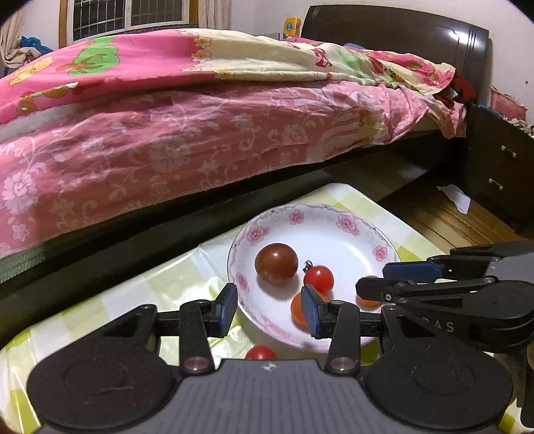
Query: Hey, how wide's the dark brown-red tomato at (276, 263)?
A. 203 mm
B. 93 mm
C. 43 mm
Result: C
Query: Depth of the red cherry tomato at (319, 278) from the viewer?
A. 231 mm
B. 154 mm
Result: A
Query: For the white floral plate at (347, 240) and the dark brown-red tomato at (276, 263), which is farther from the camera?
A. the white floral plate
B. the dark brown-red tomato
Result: A
